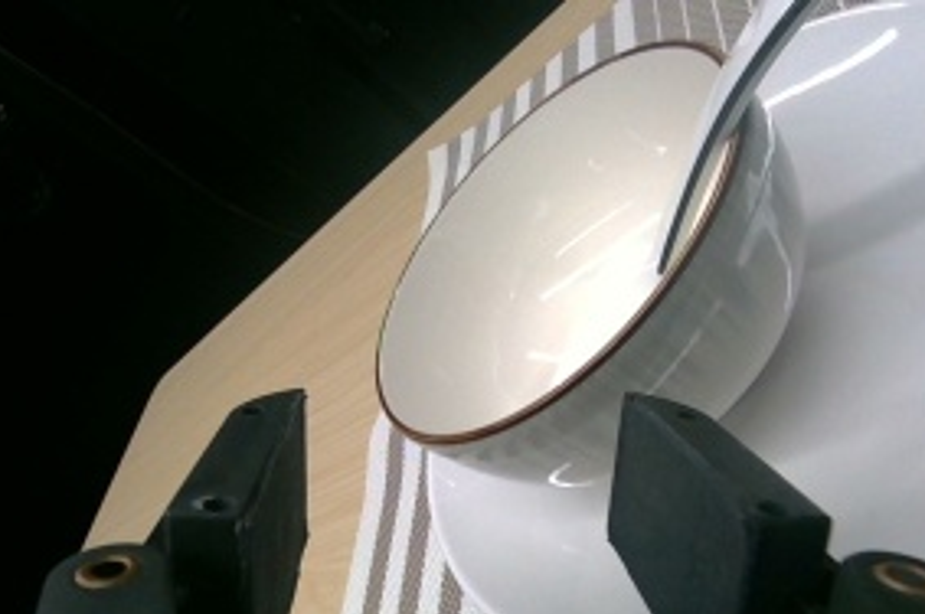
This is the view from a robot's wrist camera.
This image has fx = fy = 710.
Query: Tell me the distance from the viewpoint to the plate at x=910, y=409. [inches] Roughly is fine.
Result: Somewhere near 6 inches.
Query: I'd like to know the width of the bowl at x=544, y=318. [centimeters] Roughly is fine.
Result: 10 centimeters
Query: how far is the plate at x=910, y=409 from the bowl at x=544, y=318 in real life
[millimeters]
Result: Roughly 96 millimeters.
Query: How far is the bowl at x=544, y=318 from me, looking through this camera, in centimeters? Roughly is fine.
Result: I'd estimate 22 centimeters.
